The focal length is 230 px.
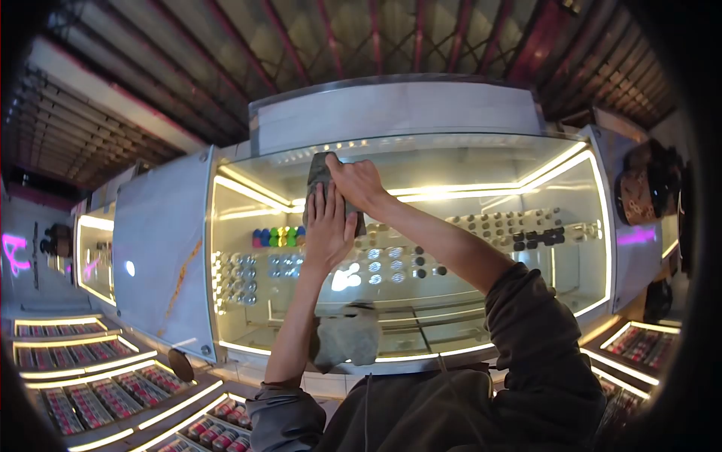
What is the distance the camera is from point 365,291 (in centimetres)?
89.8

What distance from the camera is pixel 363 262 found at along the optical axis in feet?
1.946

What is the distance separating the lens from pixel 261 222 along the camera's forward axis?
826 millimetres

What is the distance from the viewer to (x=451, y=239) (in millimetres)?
327

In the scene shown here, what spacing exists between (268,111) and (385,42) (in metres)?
0.528

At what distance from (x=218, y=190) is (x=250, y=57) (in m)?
0.578

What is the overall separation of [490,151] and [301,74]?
906mm

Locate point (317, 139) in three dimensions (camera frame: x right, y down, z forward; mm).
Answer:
(-81, -269, 740)

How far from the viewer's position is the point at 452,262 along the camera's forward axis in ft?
1.075

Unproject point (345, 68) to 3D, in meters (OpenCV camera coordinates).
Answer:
(0.019, -0.659, 0.855)

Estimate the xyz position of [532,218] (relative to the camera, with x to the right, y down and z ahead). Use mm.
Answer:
(657, -7, 594)

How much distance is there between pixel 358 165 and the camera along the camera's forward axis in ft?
1.307

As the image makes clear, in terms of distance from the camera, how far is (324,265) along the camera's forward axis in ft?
1.313

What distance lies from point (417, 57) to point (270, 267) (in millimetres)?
937

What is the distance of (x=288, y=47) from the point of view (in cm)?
72.8

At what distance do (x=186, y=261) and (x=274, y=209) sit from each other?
51.9 centimetres

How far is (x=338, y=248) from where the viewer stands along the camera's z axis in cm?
40.8
